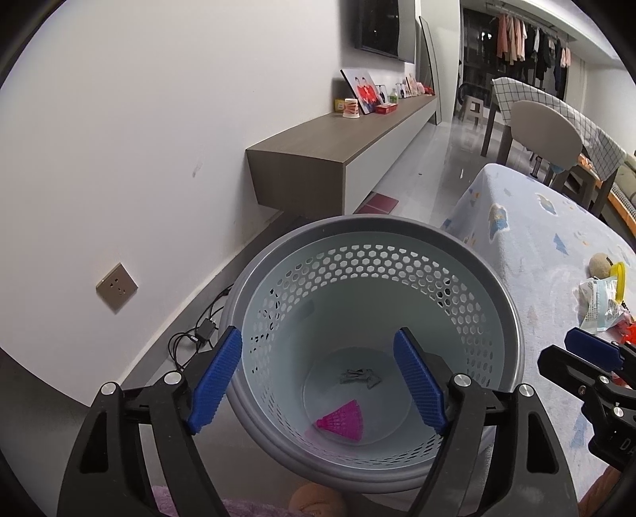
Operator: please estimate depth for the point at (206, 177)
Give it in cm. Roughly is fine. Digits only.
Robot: 57
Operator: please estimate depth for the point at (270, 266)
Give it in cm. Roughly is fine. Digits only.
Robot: 24
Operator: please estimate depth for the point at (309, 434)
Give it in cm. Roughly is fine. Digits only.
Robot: 29
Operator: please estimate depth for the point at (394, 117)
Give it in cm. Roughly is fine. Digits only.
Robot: 91
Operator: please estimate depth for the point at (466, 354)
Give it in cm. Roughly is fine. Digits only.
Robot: 23
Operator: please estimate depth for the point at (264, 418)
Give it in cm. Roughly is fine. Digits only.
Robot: 13
